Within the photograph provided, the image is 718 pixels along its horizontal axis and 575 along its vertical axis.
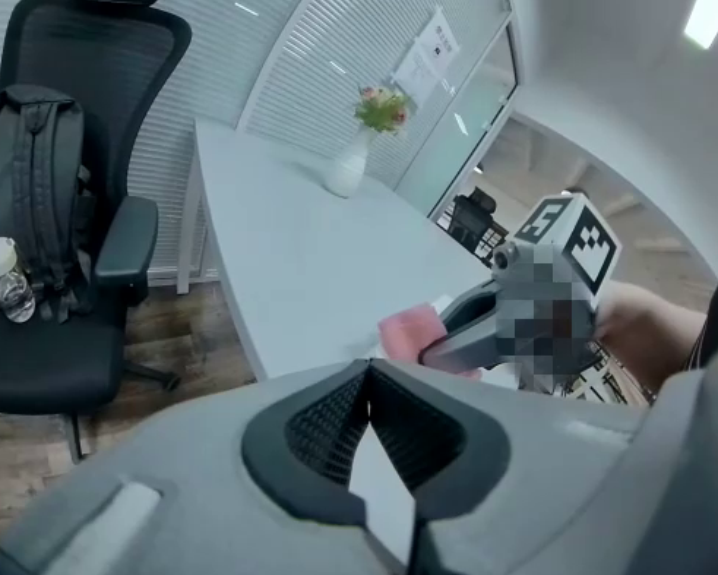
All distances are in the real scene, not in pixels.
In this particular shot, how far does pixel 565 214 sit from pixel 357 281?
0.246 meters

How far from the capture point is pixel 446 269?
1.806 ft

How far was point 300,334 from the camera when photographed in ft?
0.646

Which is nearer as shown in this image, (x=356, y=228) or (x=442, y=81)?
(x=356, y=228)

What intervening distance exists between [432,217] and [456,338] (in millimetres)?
2376

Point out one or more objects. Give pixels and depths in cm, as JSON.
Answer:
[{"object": "pink cloth", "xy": [411, 331], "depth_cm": 18.2}]

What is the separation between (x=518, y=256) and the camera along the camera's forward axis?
0.167m

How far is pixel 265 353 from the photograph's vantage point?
0.167 metres

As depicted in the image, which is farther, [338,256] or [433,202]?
[433,202]

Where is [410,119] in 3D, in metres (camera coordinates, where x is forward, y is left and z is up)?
(1.036, -0.293, 0.978)

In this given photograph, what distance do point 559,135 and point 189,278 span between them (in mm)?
3235

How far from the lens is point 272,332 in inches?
7.20

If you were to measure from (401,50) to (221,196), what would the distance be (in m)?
1.104

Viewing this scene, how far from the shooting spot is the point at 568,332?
0.131m

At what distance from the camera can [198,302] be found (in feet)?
3.136

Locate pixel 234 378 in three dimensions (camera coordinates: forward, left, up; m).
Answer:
(0.832, 0.503, -0.379)

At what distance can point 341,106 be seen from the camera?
0.768 meters

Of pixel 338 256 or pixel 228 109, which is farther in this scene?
pixel 228 109
